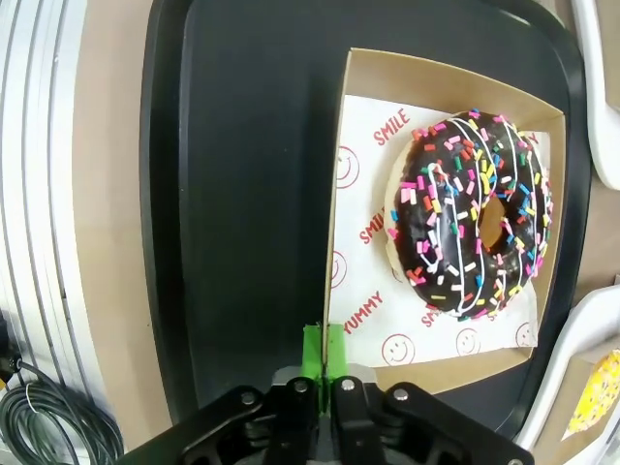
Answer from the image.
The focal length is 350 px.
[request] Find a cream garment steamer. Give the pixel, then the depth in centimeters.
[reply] I don't see the cream garment steamer anywhere in the frame.
[request] Point to a cardboard holder, then give the depth in centimeters.
[reply] (x=426, y=77), 12.2 cm
